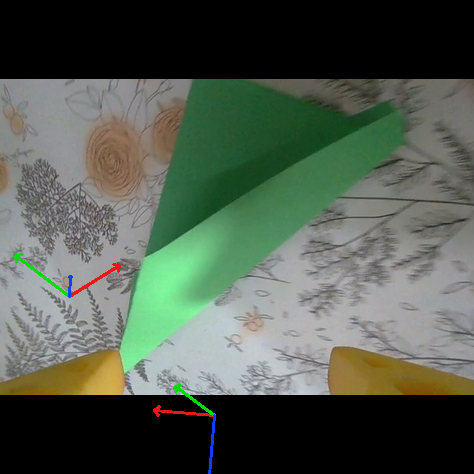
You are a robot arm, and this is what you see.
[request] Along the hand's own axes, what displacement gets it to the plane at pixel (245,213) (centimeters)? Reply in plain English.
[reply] Move the gripper 0.8 centimetres right, 2.9 centimetres up and 4.2 centimetres forward.
